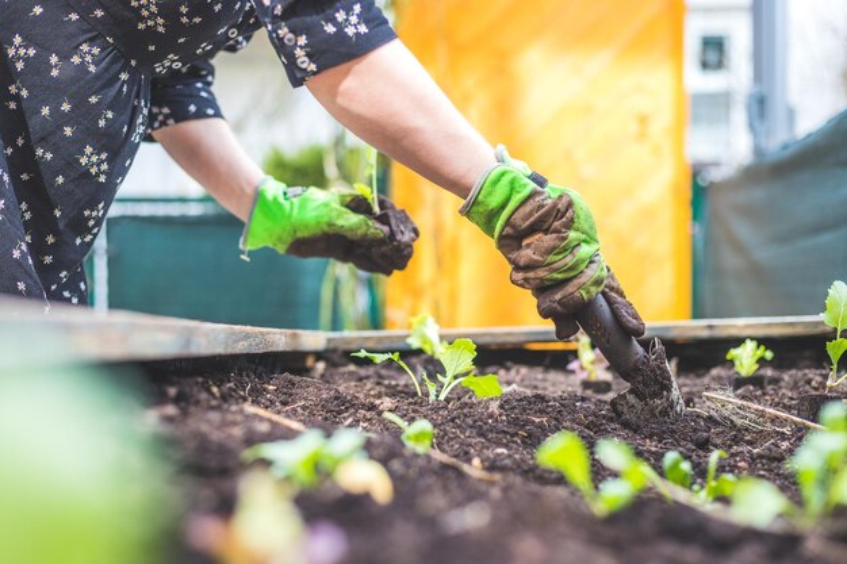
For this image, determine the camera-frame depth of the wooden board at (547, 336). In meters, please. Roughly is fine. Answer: 1.65 m from the camera.
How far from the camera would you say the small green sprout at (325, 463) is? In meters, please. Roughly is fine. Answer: Around 0.82 m.
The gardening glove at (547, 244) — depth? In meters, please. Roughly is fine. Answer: Roughly 1.19 m.
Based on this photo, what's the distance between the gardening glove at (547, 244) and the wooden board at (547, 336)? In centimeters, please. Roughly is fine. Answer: Roughly 48 cm in a straight line.
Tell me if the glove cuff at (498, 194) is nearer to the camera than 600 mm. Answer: no
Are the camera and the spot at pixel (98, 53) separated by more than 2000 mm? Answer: no
